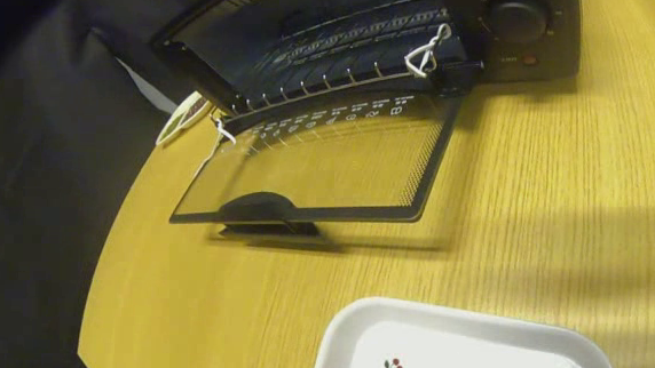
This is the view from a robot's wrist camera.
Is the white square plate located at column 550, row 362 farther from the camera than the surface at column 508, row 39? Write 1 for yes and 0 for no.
0

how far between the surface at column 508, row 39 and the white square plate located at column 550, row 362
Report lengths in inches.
roughly 7.5 in

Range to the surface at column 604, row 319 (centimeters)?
roughly 10.6 cm

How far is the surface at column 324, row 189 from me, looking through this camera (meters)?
roughly 0.245 m

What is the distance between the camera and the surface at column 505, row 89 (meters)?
roughly 0.211 m

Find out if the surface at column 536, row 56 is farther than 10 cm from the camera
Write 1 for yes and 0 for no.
1

